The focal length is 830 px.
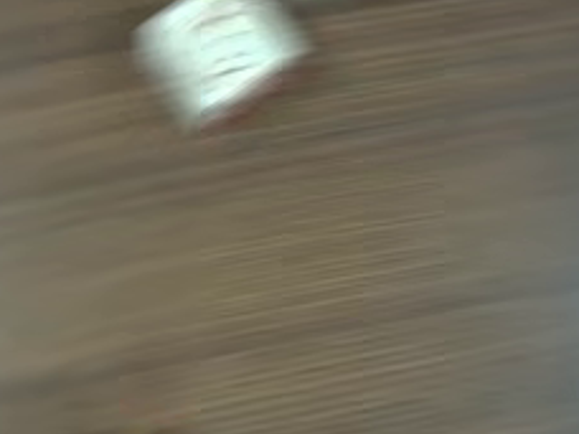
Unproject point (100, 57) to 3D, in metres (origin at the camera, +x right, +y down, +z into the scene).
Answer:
(-0.061, -0.051, 0.263)

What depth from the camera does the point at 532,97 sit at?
0.28 metres

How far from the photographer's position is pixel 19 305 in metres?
0.25

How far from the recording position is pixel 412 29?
281mm

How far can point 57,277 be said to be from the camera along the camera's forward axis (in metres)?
0.25

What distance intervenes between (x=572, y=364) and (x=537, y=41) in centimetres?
10.7

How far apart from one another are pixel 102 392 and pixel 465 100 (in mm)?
151

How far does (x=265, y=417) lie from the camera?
0.26m

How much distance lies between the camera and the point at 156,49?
0.27 meters

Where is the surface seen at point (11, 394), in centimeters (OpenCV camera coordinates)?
(-8.7, 5.5, 24.6)

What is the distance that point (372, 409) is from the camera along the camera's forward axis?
26.5cm

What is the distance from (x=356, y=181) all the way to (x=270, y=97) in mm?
39

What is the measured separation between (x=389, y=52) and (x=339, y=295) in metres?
0.08

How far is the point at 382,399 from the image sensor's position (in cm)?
26.6

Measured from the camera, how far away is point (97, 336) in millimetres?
252

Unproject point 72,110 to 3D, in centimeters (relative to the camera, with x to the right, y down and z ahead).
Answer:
(-7.0, -3.4, 25.9)

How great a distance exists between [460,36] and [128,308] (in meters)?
0.14

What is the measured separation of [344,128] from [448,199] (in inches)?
1.61
